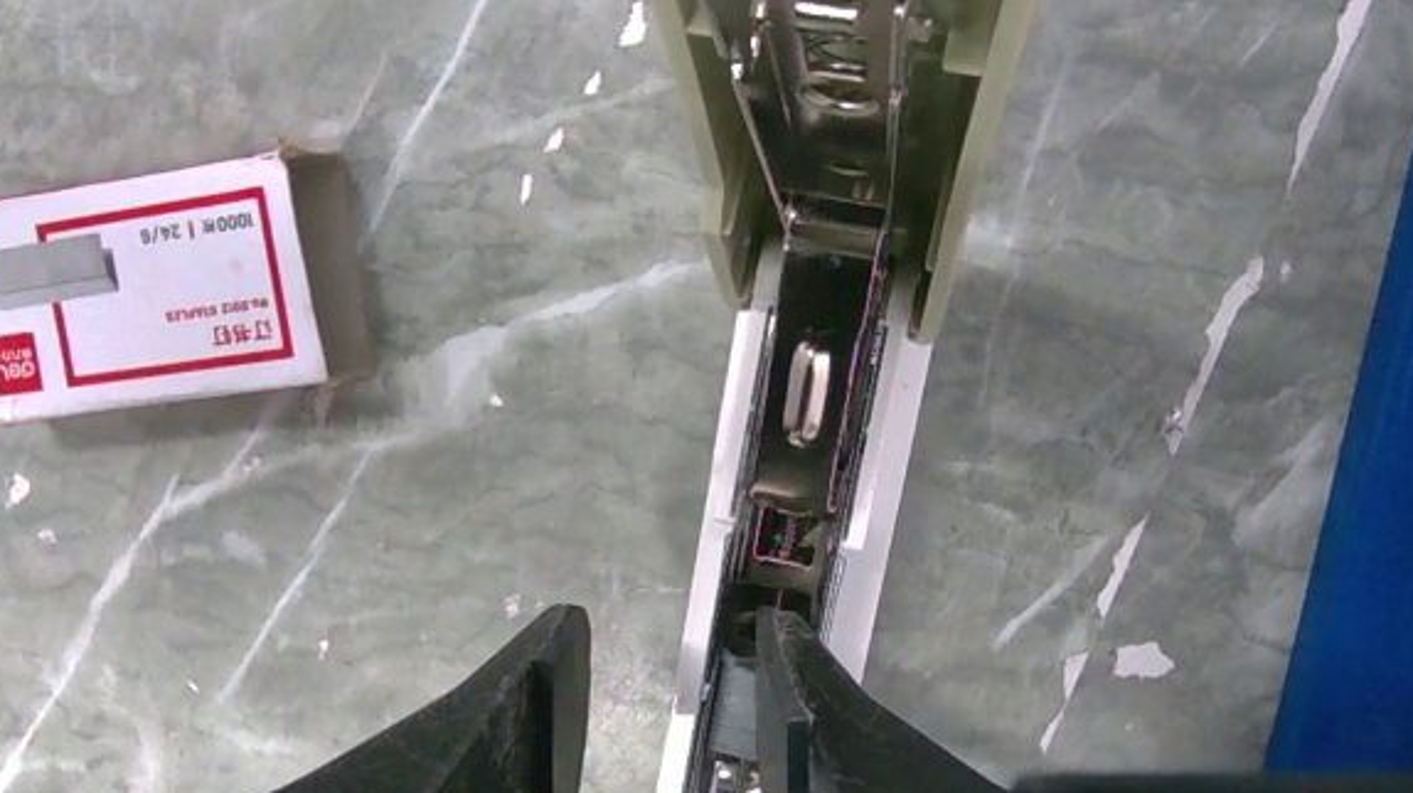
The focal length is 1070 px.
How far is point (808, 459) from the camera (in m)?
0.14
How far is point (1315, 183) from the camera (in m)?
0.15
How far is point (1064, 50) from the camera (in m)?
0.16
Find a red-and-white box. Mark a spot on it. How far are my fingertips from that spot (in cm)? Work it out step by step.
Where the fingertips would meet: at (669, 639), depth: about 14.9 cm
Red-and-white box: at (151, 313), depth: about 17.3 cm
Ahead = object depth - fingertip depth = 17.3 - 14.9 = 2.4 cm
Right of the fingertips: about -8.6 cm
Down from the fingertips: about -5.0 cm
Straight-line distance = sqrt(ahead^2 + right^2 + down^2) = sqrt(2.4^2 + (-8.6)^2 + (-5.0)^2) = 10.2 cm
